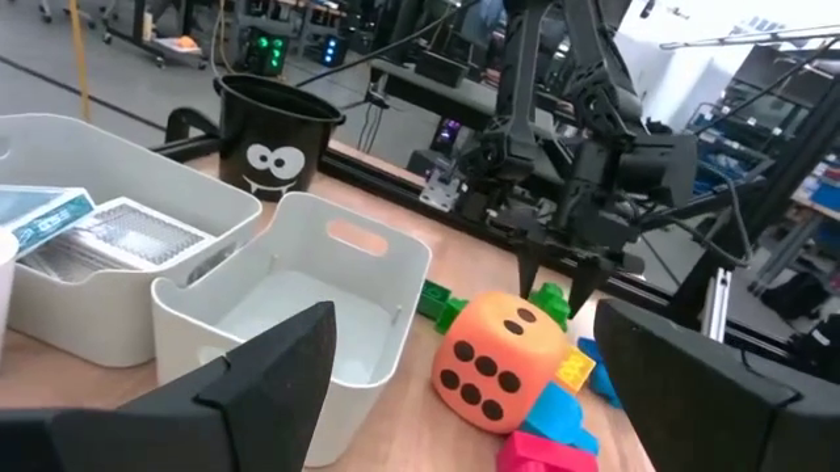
distance from the white bin at (x=310, y=262) to the yellow block at (x=575, y=367)?
A. 27.3 centimeters
B. 7.1 centimeters
C. 13.9 centimeters
Answer:
A
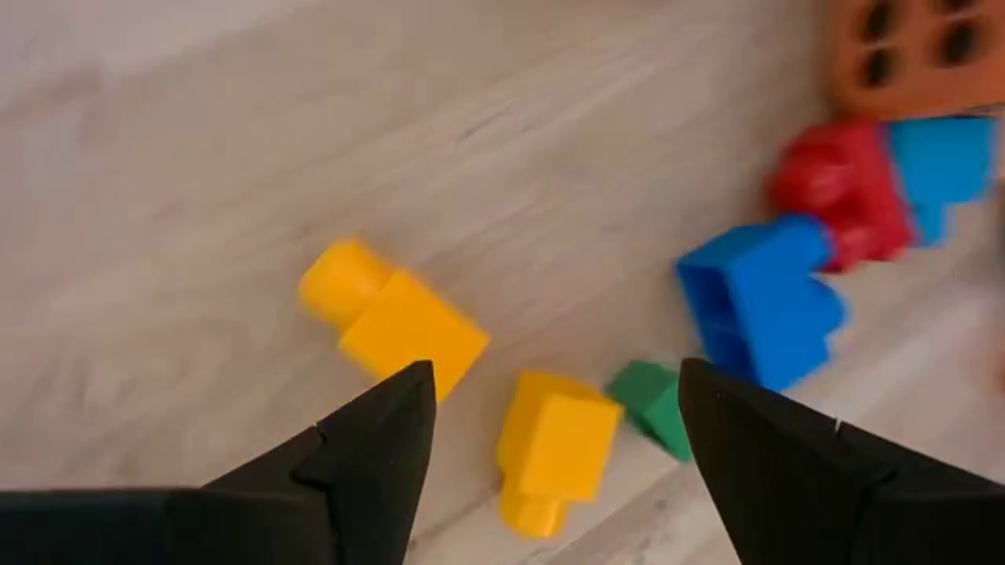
distance from the green block at (x=644, y=385) to the small orange block at (x=553, y=449)?
A. 5.0 centimeters
B. 21.0 centimeters
C. 43.1 centimeters
D. 10.2 centimeters
Answer:
A
